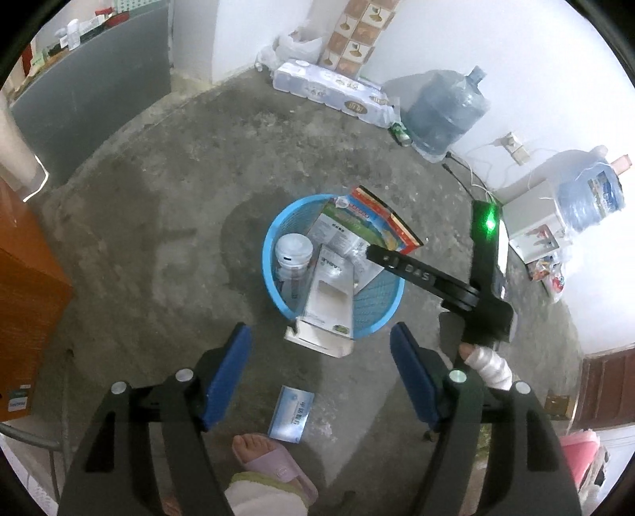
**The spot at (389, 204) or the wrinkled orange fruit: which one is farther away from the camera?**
No wrinkled orange fruit in view.

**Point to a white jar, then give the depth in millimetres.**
(292, 254), 422 mm

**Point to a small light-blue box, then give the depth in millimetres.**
(291, 413), 485 mm

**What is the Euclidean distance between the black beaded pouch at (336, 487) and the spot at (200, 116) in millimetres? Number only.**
No black beaded pouch in view.

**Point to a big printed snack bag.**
Not visible.

